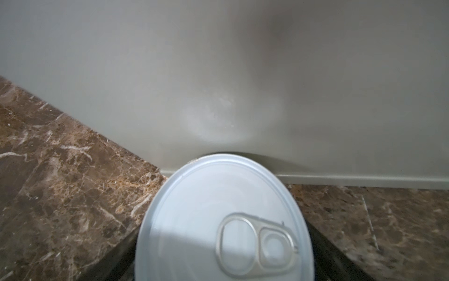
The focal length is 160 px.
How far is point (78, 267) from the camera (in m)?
0.133
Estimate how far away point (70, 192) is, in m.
0.167
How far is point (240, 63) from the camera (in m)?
0.041
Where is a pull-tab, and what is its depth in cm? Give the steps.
Position in the image: (256, 249)
Opposite edges: (216, 245), (296, 245)
Span in the image = 296 - 216 = 80 px
True span ~ 3.3 cm
Distance from the camera = focal length * true span / span in the image = 160 * 3.3 / 80 = 6.6 cm
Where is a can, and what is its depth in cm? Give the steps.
Position in the image: (223, 227)
Opposite edges: (144, 217), (302, 217)
Span in the image = 302 - 144 = 158 px
True span ~ 7.2 cm
Distance from the camera = focal length * true span / span in the image = 160 * 7.2 / 158 = 7.3 cm
